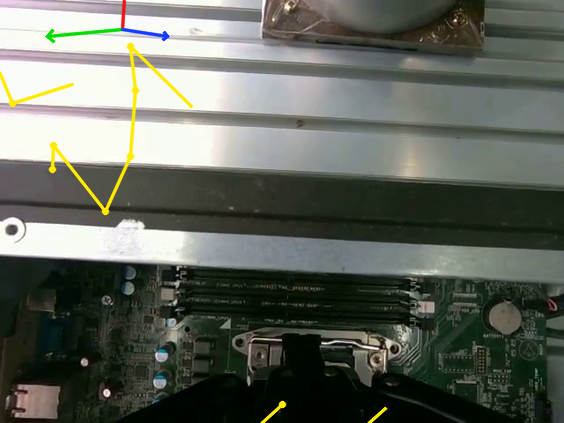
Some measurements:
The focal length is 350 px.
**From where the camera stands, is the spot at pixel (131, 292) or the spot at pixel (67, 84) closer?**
spot at pixel (131, 292)

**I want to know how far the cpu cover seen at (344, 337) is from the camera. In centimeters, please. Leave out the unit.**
21.0

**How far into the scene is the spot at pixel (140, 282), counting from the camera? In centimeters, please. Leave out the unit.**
21.2

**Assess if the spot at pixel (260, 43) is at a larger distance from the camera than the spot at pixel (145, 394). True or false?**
True.

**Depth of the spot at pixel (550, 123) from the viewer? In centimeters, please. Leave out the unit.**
25.0

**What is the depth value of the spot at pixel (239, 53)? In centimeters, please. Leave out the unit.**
25.0

